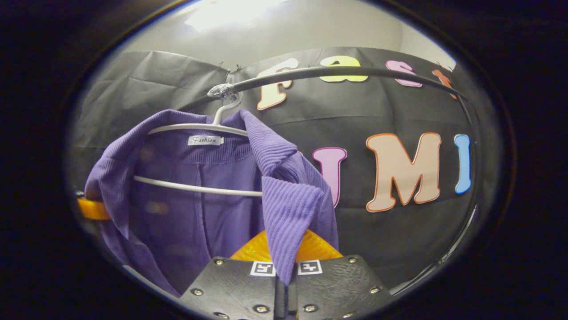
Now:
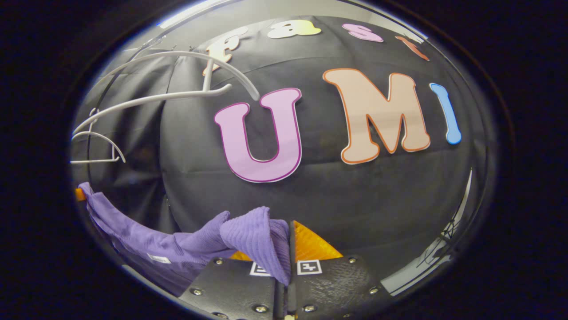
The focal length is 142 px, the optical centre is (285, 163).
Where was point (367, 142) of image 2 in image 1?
[387, 197]
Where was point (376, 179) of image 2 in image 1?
[387, 223]
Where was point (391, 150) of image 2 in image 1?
[404, 203]
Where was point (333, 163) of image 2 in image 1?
[359, 209]
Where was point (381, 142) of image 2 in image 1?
[398, 197]
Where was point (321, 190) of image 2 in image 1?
[347, 227]
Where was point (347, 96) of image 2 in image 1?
[381, 162]
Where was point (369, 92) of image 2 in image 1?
[400, 157]
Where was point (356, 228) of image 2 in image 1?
[365, 256]
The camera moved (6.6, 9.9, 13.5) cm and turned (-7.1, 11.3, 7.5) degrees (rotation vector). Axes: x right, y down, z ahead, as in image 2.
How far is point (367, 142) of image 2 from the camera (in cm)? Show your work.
Same point in image 1: (387, 197)
Lens distortion: too large to triangulate
Estimated depth ≈ 32.7 cm
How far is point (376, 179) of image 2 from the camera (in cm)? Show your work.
Same point in image 1: (387, 223)
Lens distortion: too large to triangulate
Estimated depth ≈ 33.1 cm
